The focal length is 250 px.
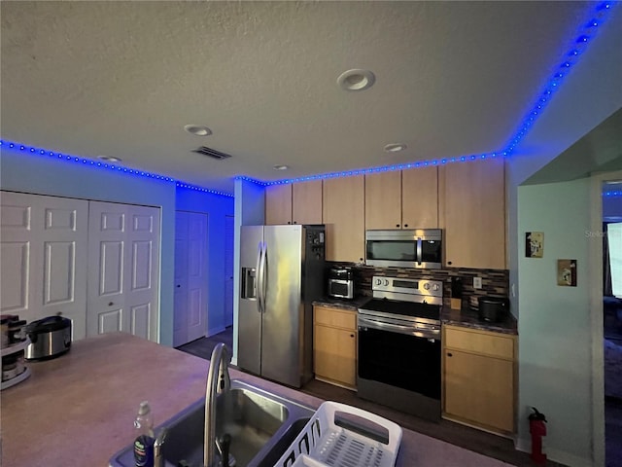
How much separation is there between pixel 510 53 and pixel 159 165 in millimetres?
3012

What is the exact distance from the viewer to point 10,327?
1211 millimetres

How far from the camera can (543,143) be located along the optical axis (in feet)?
4.83

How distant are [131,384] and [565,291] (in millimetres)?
2805

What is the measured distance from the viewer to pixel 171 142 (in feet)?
6.85

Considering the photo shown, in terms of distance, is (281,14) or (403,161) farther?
(403,161)

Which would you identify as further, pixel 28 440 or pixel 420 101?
pixel 420 101

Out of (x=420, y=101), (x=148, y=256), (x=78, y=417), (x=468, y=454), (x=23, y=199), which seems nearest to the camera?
(x=468, y=454)

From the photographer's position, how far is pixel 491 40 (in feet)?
3.31

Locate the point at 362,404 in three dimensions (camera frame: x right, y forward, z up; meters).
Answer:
(0.50, 2.48, -1.67)

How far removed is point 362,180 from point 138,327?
326cm

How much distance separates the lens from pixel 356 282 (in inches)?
127

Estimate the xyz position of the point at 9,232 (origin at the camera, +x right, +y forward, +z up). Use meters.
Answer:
(-2.59, 2.18, 0.01)

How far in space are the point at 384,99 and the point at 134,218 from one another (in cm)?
313

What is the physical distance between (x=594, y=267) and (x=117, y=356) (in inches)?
125

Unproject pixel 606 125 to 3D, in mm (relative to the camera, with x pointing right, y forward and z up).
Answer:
(1083, 929, 397)

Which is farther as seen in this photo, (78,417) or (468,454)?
(78,417)

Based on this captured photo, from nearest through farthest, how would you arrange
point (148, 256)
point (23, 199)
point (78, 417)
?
point (78, 417) → point (23, 199) → point (148, 256)

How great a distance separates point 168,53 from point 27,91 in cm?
95

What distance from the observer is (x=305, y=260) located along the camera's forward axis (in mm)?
2867

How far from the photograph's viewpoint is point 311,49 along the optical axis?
1.06 metres

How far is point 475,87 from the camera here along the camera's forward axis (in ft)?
4.30

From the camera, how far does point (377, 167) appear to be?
112 inches
